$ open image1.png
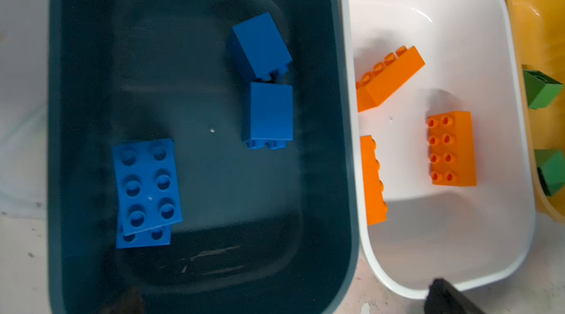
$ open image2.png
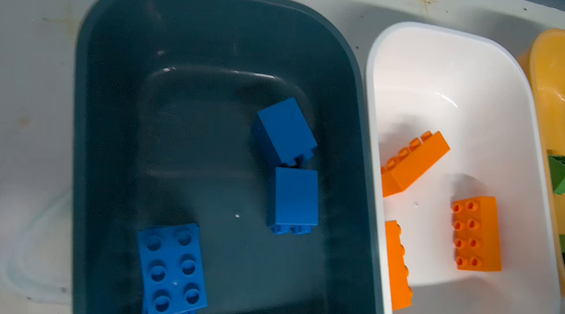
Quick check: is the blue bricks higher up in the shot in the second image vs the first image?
No.

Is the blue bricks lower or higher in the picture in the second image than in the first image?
Lower.

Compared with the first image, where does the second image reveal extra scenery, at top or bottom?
Top.

